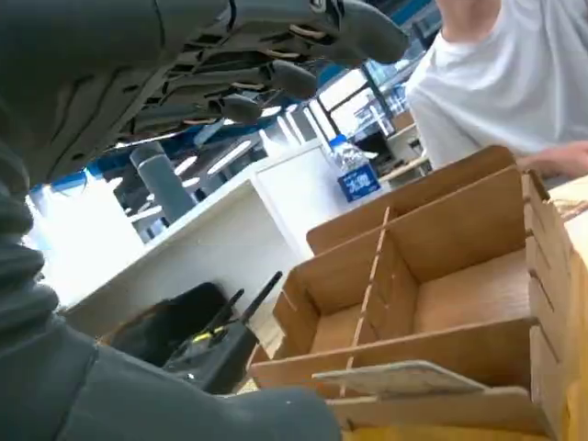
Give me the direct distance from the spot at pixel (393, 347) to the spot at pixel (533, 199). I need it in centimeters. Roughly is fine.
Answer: 11 cm
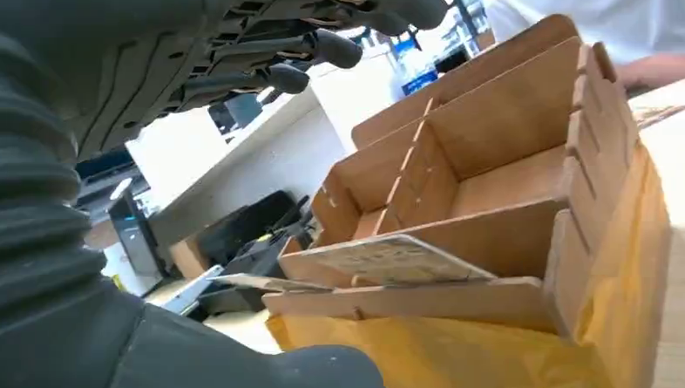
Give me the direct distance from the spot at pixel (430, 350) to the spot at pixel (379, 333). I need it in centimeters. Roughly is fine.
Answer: 3 cm
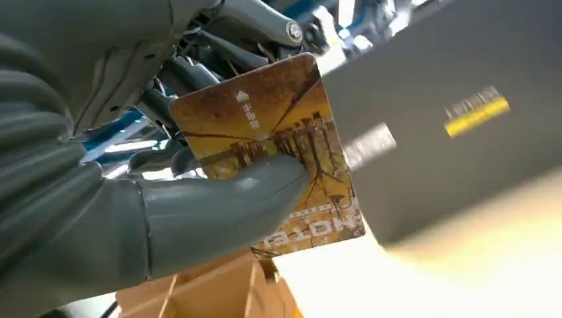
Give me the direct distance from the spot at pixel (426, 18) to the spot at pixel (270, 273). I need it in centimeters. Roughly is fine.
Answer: 31 cm
